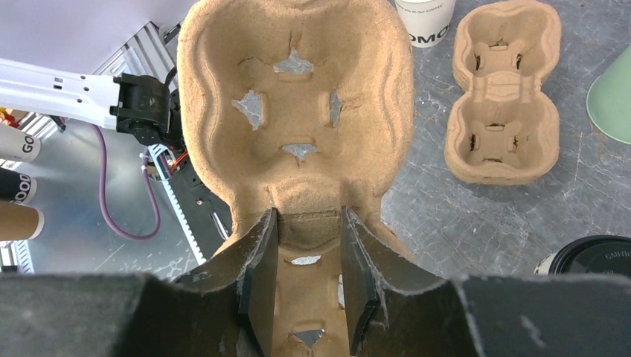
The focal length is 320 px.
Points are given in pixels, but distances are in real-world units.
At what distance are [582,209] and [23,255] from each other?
95.6 cm

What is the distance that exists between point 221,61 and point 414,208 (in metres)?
0.342

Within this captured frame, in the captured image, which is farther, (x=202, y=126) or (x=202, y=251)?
(x=202, y=251)

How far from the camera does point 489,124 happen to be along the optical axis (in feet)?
1.265

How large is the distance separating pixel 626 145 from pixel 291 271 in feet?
1.408

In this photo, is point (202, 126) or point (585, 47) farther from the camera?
point (585, 47)

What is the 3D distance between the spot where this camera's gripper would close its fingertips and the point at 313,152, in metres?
0.043

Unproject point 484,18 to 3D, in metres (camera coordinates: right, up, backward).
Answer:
(0.205, 0.193, -0.382)

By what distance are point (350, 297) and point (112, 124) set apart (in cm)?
46.3

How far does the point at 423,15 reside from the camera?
396mm

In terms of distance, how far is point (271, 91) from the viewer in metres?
0.172

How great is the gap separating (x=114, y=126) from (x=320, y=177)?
416 mm

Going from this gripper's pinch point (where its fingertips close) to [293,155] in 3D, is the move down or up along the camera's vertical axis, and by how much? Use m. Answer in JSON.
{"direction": "up", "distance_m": 0.030}

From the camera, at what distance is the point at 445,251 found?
40.3 cm

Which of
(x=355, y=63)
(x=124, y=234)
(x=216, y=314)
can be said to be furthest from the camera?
(x=124, y=234)

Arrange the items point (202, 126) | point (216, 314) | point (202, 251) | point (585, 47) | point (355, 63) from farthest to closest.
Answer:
1. point (202, 251)
2. point (585, 47)
3. point (355, 63)
4. point (202, 126)
5. point (216, 314)

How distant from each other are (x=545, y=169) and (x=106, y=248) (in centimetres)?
68.1

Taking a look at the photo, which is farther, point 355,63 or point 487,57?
point 487,57

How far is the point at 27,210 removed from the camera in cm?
63.7

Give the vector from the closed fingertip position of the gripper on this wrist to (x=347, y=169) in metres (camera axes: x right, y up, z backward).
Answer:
(0.018, 0.022, -0.011)

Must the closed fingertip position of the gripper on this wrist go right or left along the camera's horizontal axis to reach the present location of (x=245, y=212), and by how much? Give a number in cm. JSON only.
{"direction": "left", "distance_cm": 2.9}

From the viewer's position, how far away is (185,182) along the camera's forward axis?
55.6 cm

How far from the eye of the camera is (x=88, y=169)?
0.651 metres

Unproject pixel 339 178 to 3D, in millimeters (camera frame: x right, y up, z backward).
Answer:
(12, 0, -152)

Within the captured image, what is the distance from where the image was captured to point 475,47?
0.403 metres

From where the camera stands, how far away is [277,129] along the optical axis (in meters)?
0.177

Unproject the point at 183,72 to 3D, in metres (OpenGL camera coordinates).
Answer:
(-0.056, 0.046, -0.137)
